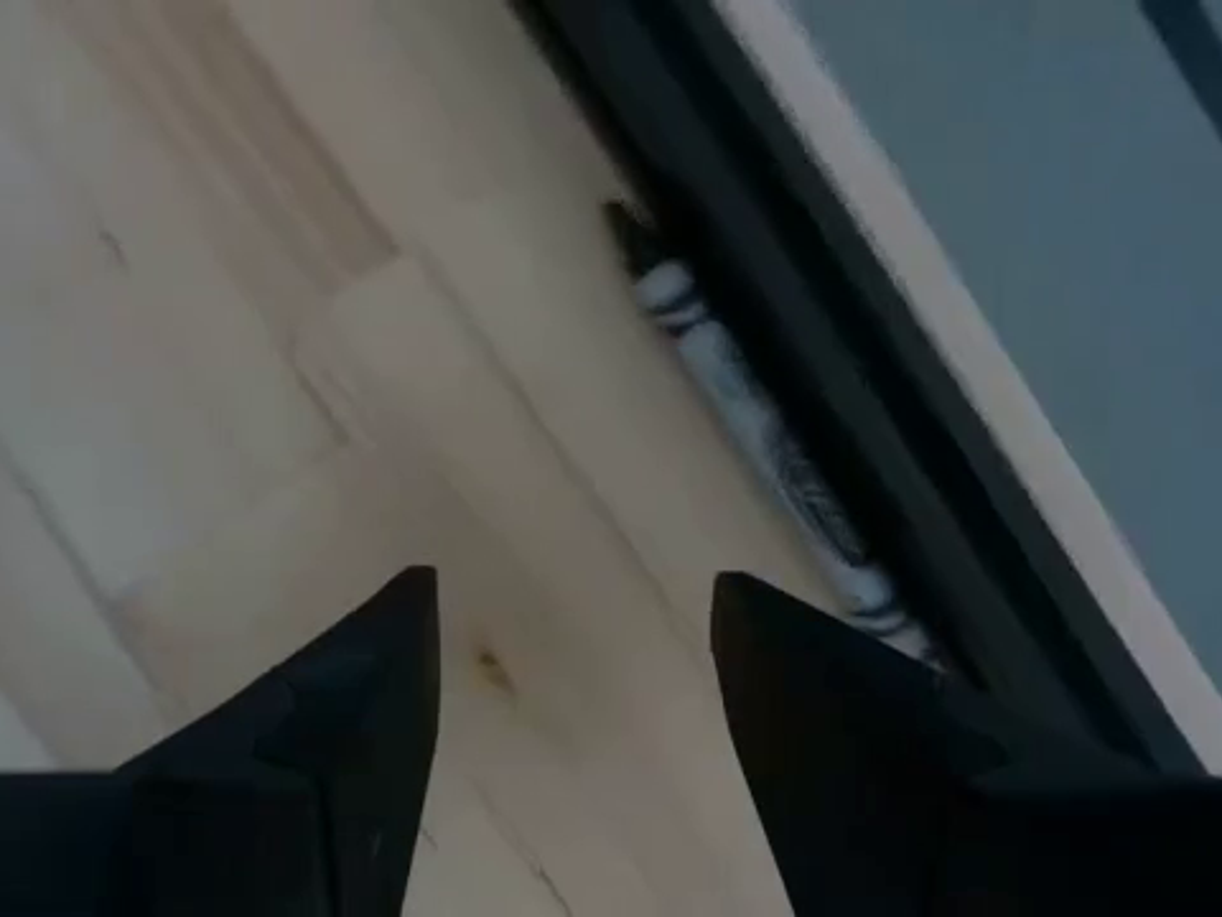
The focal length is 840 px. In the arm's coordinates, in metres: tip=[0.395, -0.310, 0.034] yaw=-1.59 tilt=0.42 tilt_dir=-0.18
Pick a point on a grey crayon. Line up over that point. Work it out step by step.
Grey crayon: pixel (759, 426)
Spot straight below the gripper: (560, 587)
Gap right in the picture ~ 0.032 m
Gap up in the picture ~ 0.027 m
Picture right, in the arm's axes = (cos(yaw), sin(yaw)) = (cos(-1.59), sin(-1.59)) = (-0.019, -1.000)
Picture up, in the arm's axes = (-sin(yaw), cos(yaw)) = (1.000, -0.019)
Move = gap right * picture right + gap up * picture up = 0.032 * (-0.019, -1.000) + 0.027 * (1.000, -0.019) = (0.026, -0.033) m
New position = tip + move = (0.395, -0.310) + (0.026, -0.033) = (0.421, -0.343) m
Distance to move = sqrt(0.026**2 + (-0.033)**2) = 0.042 m
Lined up before moving (within 0.02 m)? 0.042 >= 0.02, so no
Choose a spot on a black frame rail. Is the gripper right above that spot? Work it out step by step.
Black frame rail: pixel (882, 383)
Spot straight below the gripper: (560, 587)
Gap right in the picture ~ 0.046 m
Gap up in the picture ~ 0.032 m
Picture right, in the arm's axes = (cos(yaw), sin(yaw)) = (cos(-1.59), sin(-1.59)) = (-0.019, -1.000)
Picture up, in the arm's axes = (-sin(yaw), cos(yaw)) = (1.000, -0.019)
Move = gap right * picture right + gap up * picture up = 0.046 * (-0.019, -1.000) + 0.032 * (1.000, -0.019) = (0.031, -0.047) m
New position = tip + move = (0.395, -0.310) + (0.031, -0.047) = (0.426, -0.357) m
Distance to move = sqrt(0.031**2 + (-0.047)**2) = 0.056 m
Lined up (within 0.02 m)? 0.056 >= 0.02, so no
